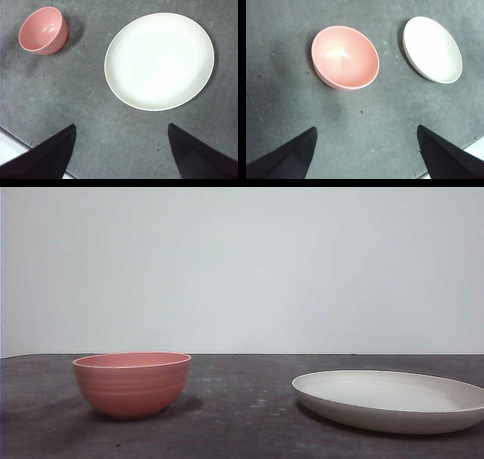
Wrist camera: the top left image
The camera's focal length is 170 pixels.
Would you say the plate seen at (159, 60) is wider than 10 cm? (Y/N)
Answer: Y
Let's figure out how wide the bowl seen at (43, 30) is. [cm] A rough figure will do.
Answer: 12 cm
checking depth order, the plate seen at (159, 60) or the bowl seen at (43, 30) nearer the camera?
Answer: the plate
